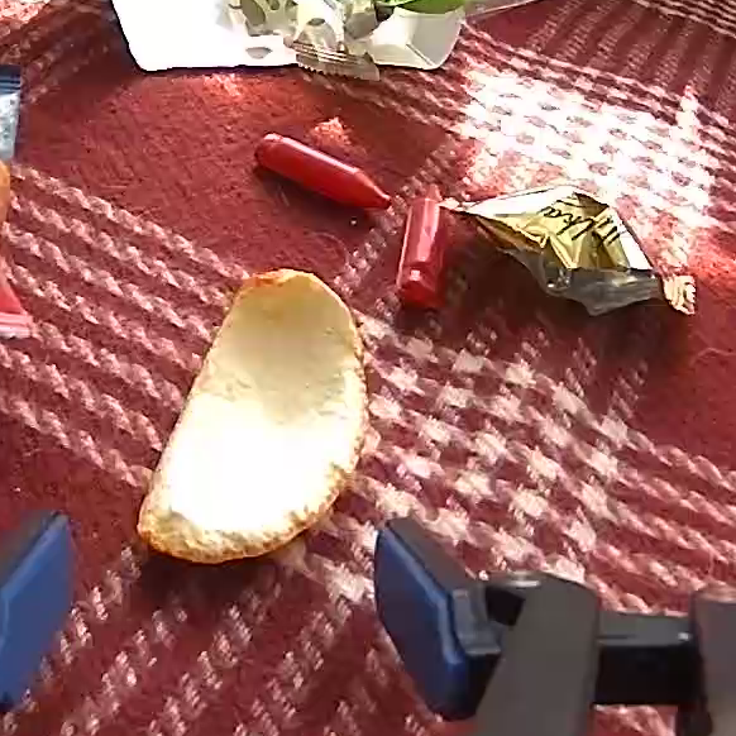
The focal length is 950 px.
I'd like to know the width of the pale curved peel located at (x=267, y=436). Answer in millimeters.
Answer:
37
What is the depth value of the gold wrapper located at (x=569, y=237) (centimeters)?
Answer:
22.4
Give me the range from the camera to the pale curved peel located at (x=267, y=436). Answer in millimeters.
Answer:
187
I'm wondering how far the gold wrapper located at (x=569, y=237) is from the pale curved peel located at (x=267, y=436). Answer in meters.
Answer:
0.096
